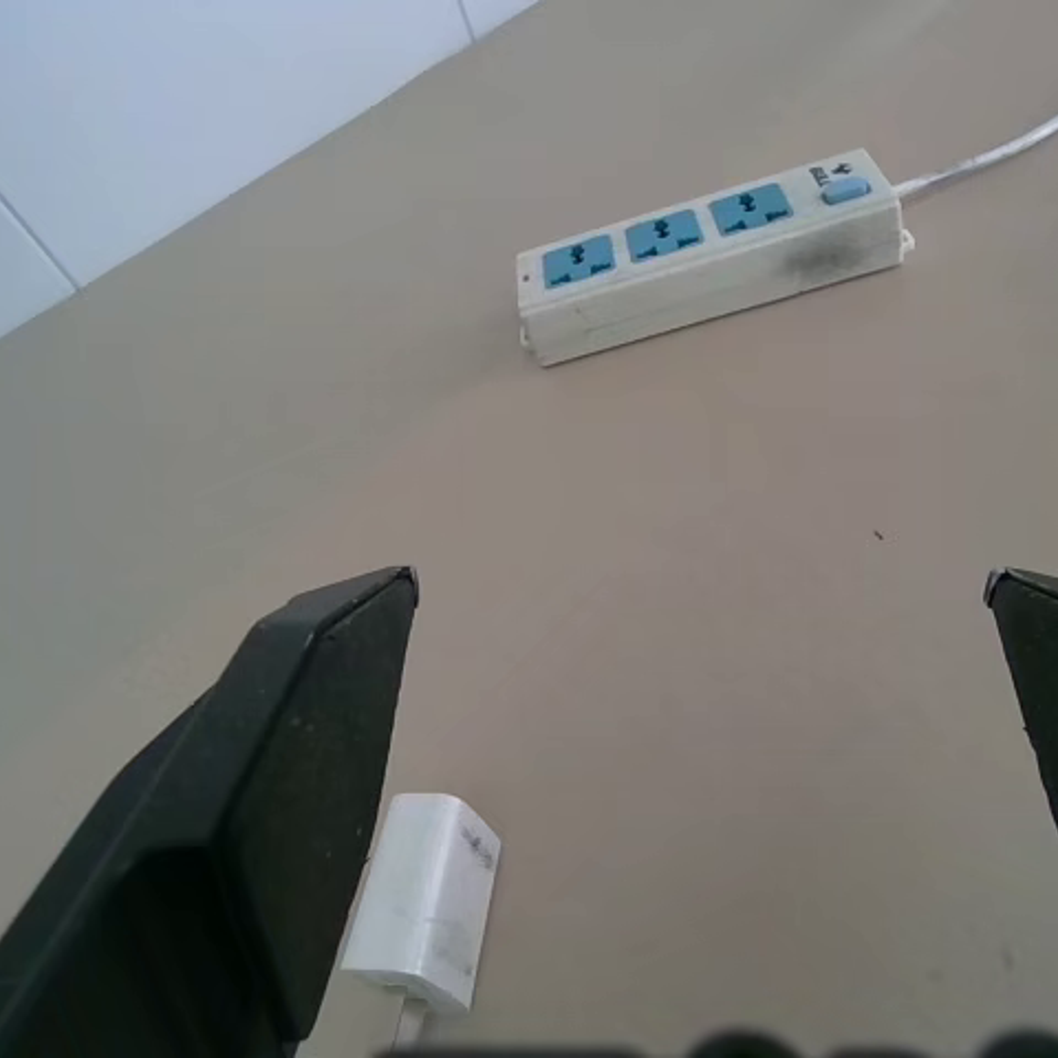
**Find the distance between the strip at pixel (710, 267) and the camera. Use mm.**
Estimated at 380 mm.

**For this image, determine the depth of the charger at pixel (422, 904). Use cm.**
Looks like 21.4 cm.

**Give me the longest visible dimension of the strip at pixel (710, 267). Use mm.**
around 171 mm

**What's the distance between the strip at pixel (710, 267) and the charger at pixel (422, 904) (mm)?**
279 mm

